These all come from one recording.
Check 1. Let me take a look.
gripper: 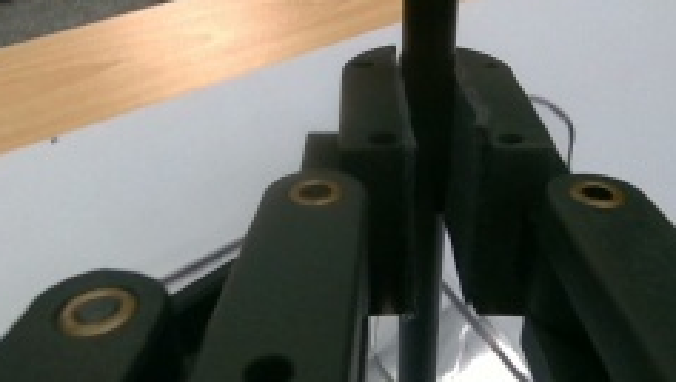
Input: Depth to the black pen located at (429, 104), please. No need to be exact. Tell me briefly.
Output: Maybe 10 centimetres.
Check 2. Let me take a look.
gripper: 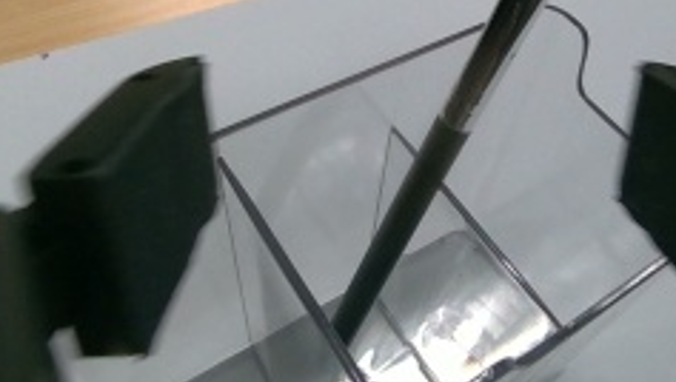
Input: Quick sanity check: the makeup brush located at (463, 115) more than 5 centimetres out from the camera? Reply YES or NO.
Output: YES
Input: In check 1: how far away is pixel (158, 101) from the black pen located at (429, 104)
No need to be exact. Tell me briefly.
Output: approx 24 centimetres
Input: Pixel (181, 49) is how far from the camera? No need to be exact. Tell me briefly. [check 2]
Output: Looks like 27 centimetres.
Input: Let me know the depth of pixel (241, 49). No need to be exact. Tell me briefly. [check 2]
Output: 27 centimetres or so.
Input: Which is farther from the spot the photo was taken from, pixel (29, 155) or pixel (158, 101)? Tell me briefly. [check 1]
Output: It's pixel (158, 101).
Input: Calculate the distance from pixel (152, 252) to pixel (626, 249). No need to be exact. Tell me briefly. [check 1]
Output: My estimate is 20 centimetres.
